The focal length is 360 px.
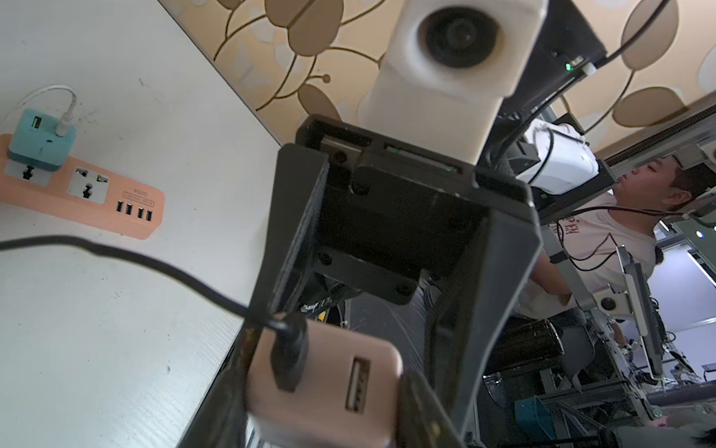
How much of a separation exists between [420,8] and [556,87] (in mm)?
113

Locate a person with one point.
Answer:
[626,221]

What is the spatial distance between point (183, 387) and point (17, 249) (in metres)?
0.199

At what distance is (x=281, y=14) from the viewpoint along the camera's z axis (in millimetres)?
629

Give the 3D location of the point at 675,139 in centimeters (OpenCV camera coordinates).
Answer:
(51.0, -13.3, 62.7)

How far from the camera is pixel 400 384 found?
91mm

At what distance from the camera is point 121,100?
43.3cm

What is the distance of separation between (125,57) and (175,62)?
0.281 feet

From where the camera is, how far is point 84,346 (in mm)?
313

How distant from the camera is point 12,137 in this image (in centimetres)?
27.6

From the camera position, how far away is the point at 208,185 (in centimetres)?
49.8

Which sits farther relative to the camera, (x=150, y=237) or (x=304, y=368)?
(x=150, y=237)

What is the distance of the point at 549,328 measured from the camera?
757mm

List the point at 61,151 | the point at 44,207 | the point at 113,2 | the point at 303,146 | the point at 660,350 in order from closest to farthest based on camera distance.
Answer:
the point at 303,146 → the point at 61,151 → the point at 44,207 → the point at 113,2 → the point at 660,350

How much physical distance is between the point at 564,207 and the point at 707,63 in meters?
0.464

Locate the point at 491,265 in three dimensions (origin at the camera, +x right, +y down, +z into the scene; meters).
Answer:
(0.045, 0.012, 0.129)

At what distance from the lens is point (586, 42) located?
17.9cm

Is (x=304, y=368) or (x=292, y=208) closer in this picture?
(x=304, y=368)
